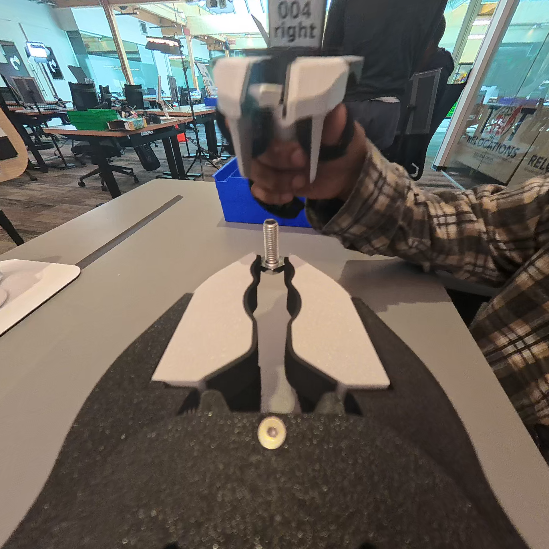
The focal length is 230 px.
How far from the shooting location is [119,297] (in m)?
0.33

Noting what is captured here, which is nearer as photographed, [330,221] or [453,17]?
[330,221]

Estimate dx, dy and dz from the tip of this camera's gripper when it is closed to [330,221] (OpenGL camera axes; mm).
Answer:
(62, 48, -107)

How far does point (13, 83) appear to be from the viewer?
9.801 ft

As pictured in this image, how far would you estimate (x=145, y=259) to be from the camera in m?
0.41

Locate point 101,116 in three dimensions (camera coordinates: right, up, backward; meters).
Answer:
(-1.392, 1.271, -1.849)

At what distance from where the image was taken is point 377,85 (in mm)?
918

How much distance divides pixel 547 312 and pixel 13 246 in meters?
2.85

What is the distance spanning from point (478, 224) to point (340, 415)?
1.175ft

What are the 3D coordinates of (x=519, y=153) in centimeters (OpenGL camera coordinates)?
(257.3, 127.4, -242.3)

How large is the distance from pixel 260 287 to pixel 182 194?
47.7cm

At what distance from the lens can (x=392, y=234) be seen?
0.28 metres

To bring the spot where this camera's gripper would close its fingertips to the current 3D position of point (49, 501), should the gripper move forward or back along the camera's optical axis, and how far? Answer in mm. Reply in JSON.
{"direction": "back", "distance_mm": 101}

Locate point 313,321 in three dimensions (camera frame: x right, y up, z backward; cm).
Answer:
(1.4, -1.7, -8.3)

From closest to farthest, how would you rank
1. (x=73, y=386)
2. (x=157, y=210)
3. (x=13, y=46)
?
(x=73, y=386), (x=157, y=210), (x=13, y=46)

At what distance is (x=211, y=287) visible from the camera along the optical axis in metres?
0.10

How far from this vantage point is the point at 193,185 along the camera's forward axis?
73.4cm

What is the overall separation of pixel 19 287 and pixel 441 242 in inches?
23.61

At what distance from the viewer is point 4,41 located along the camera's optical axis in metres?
4.46

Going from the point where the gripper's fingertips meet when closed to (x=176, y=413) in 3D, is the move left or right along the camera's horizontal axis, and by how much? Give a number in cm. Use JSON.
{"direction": "left", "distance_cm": 2.3}

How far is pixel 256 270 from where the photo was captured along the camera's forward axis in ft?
0.38

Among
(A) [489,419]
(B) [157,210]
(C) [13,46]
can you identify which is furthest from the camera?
(C) [13,46]

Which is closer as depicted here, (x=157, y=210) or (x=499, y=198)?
(x=499, y=198)

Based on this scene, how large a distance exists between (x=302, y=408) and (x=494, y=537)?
19.5 centimetres

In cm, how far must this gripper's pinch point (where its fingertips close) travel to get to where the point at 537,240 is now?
34.4

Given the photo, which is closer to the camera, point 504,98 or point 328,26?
point 328,26

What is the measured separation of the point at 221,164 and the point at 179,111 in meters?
0.92
